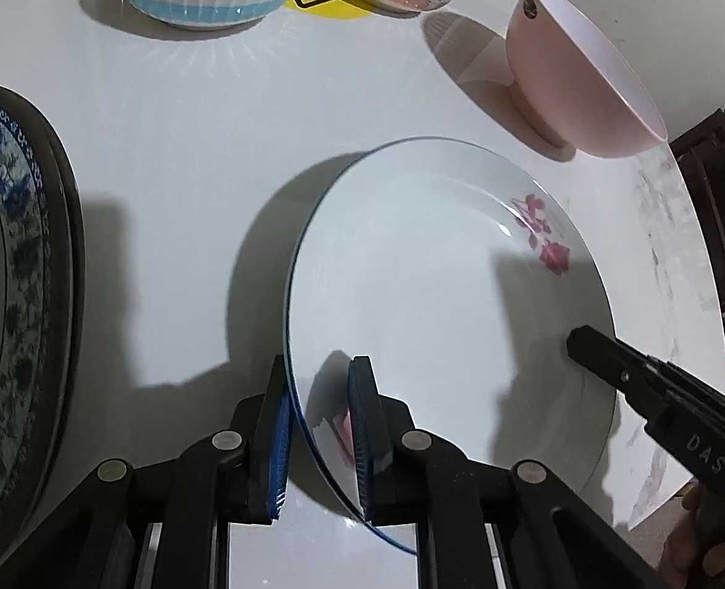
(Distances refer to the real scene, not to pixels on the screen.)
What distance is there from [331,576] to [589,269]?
18.6 centimetres

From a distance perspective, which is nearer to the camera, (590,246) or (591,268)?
(591,268)

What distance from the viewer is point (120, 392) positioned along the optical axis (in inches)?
4.05

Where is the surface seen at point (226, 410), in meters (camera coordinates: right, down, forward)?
(-0.044, 0.039, 0.117)

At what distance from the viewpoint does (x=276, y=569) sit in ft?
0.351

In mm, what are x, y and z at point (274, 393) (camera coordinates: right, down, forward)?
(-23, 26, 96)

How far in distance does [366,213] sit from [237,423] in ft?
0.307

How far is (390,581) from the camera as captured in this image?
0.122m

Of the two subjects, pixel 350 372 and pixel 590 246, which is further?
pixel 590 246

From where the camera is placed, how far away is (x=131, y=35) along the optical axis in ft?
0.446

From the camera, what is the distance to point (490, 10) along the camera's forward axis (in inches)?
12.41

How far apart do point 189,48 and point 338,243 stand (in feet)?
0.430

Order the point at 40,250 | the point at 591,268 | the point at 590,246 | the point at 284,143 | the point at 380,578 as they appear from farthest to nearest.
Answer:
the point at 590,246, the point at 591,268, the point at 284,143, the point at 380,578, the point at 40,250

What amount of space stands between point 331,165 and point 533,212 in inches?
4.09

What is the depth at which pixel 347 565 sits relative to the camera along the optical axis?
11.7cm

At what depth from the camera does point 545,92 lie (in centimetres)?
19.8

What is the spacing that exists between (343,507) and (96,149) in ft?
0.556

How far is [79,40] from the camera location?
12.2 cm

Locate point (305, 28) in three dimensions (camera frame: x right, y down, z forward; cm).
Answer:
(-3.1, -15.7, 18.3)

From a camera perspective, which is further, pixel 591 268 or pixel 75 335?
pixel 591 268

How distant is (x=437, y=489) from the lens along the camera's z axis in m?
0.065

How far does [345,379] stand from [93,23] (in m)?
0.224

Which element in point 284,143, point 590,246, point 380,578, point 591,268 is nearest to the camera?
point 380,578
